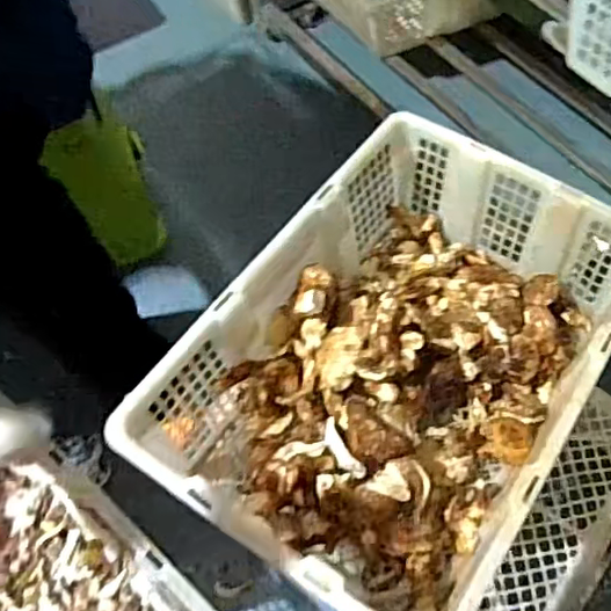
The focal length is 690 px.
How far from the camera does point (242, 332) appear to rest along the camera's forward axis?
0.726 meters

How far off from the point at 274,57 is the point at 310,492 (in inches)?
37.22

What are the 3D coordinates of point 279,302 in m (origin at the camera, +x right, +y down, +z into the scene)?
(-0.021, -0.008, 0.768)

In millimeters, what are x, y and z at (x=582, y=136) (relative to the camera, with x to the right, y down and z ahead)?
(504, -308, 1150)

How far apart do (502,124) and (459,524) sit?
767 mm

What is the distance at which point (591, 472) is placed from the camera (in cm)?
73.5

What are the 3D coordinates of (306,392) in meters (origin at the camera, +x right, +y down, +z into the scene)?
(0.009, 0.091, 0.775)

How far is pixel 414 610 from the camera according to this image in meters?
0.676

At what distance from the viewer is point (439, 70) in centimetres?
122.6

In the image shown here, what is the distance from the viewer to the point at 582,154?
3.715 feet

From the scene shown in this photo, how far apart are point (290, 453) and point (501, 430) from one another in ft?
0.731

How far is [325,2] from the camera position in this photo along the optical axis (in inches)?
52.27

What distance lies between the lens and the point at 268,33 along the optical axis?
1346 mm

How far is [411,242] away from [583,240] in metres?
0.211

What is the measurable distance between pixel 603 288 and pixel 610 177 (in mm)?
407

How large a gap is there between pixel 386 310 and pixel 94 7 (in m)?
1.016

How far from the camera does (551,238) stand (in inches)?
29.99

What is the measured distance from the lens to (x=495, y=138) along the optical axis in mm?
1182
